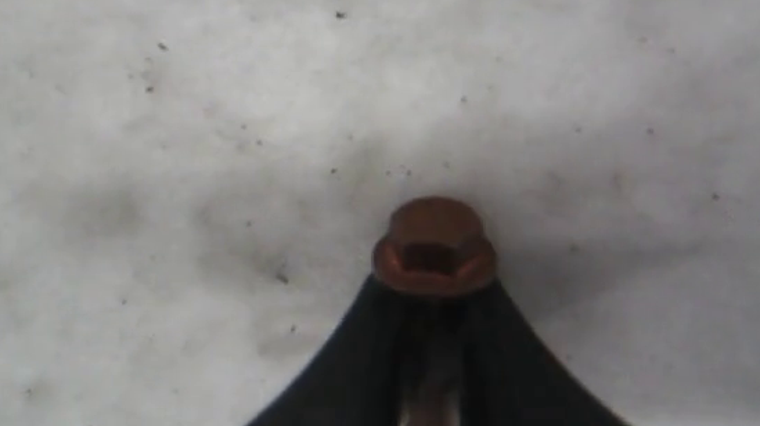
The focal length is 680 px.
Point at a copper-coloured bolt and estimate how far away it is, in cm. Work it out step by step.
Location: (436, 253)
Opposite edges: (375, 246), (492, 246)
Apparent size = 492 - 375 = 117 px
Actual size ≈ 1.9 cm
Distance = focal length × actual size / apparent size = 680 × 1.9 / 117 = 11.0 cm
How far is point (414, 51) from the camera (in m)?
0.112
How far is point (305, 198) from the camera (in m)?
0.124
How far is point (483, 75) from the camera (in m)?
0.112
